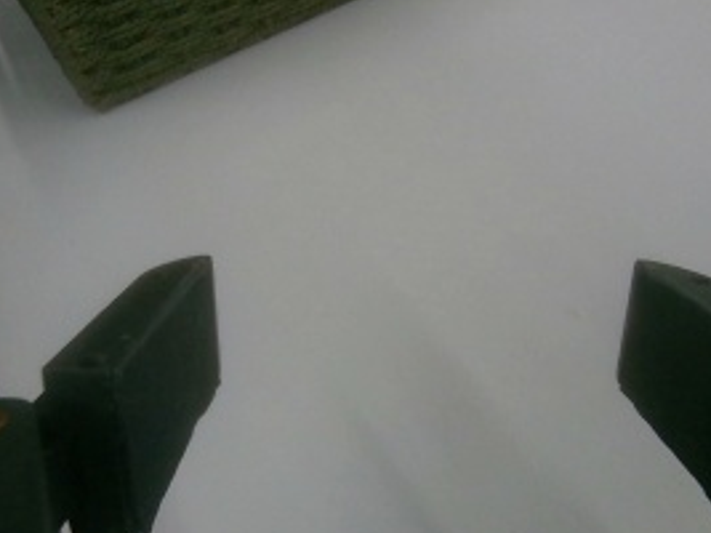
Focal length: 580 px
real distance the point at x=485, y=355 to the point at x=696, y=147 = 15 cm.
more distant of the point at x=264, y=195 / the point at x=190, y=449 = The point at x=264, y=195.
farther-by the point at x=307, y=41 vs the point at x=485, y=355 = 14 cm.
the point at x=161, y=9 camera depth = 31 cm.
the point at x=190, y=449 / the point at x=264, y=195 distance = 12 cm.
